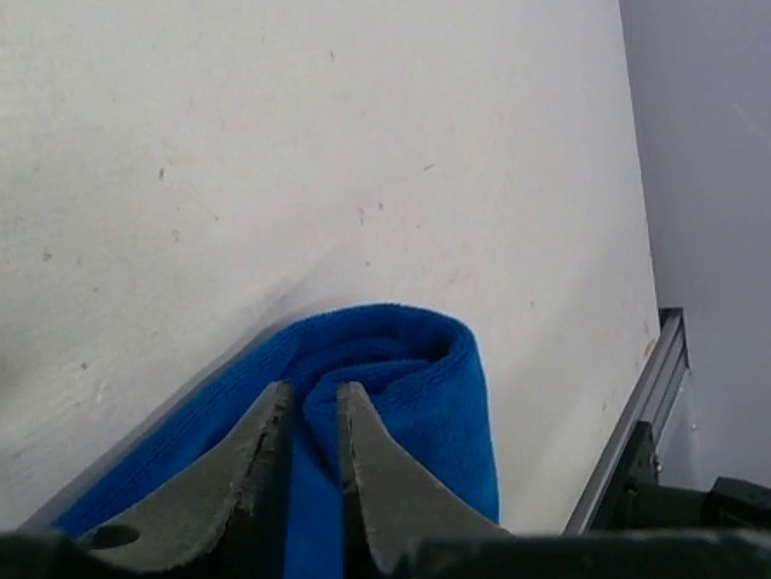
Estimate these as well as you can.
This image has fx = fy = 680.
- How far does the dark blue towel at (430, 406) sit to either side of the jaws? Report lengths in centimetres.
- right by 3.4 cm
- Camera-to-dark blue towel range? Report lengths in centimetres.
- 22.6 cm
